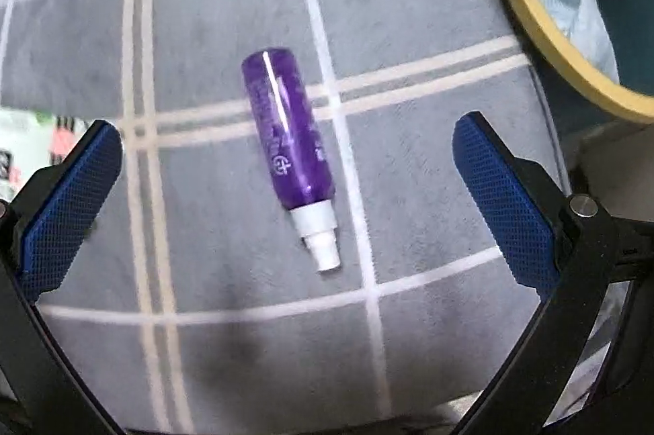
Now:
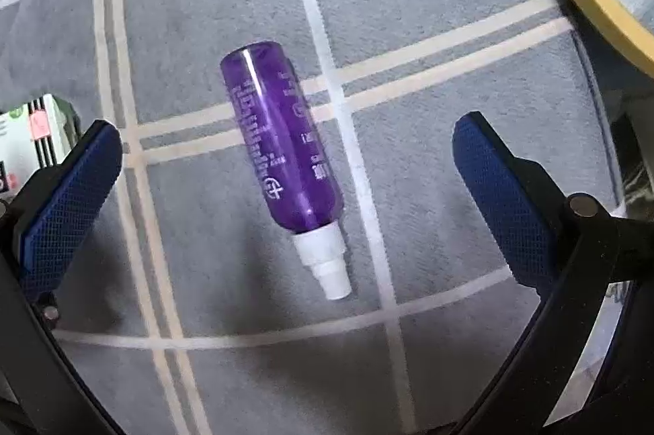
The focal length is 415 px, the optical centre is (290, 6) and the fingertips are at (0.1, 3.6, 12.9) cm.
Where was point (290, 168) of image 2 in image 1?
[296, 150]
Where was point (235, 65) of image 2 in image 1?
[254, 66]
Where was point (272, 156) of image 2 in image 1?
[283, 137]
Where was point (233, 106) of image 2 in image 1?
[250, 98]
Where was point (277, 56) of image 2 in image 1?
[291, 61]
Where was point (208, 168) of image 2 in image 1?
[218, 154]
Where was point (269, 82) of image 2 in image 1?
[284, 80]
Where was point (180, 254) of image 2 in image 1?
[182, 233]
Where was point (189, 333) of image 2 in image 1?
[181, 309]
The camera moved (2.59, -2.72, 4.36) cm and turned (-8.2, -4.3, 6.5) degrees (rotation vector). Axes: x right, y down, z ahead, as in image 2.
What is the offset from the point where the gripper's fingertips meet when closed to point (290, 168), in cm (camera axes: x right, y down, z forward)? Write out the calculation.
Match in image 1: (296, 150)
Lens distortion: small
Corrected for the turn = (296, 150) rotated by (8.2, 4.3, -6.5) degrees = (339, 84)
Disparity in y = 84 - 168 = -84 px
Pixels from centre = 84 - 6 = 78 px
Depth = (focal length * move down - pixels from centre * move ahead) / disparity = (415 * (-2.72) - 78 * 4.36) / (-84) = (-1128.8 - 340.08) / (-84) = -1468.88 / (-84) = 17.5 cm
Right of the camera ~ 0.0 cm
Down from the camera ~ 7.2 cm
From the fingertips = (right, down, depth) - fingertips = (0.0, 7.2, 17.5) - (0.1, 3.6, 12.9) = (-0.1, 3.6, 4.6) cm
Between the fingers? no
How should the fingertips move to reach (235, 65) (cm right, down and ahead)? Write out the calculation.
Match in image 1: (254, 66)
Lens distortion: small
Corrected for the turn = (254, 66) rotated by (8.2, 4.3, -6.5) degrees = (289, 8)
Disparity in y = 8 - 65 = -57 px
Pixels from centre = 8 - 6 = 2 px
Depth = (focal length * move down - pixels from centre * move ahead) / disparity = (415 * (-2.72) - 2 * 4.36) / (-57) = (-1128.8 - 8.72) / (-57) = -1137.52 / (-57) = 20.0 cm
Right of the camera = (x - centre x) * depth / focal length = (235 - 290) * 20.0 / 415 = -2.7 cm
Down from the camera = (y - centre y) * depth / focal length = (65 - 6) * 20.0 / 415 = 2.8 cm
From the fingertips = (right, down, depth) - fingertips = (-2.7, 2.8, 20.0) - (0.1, 3.6, 12.9) = (-2.8, -0.8, 7.1) cm
Between the fingers? no
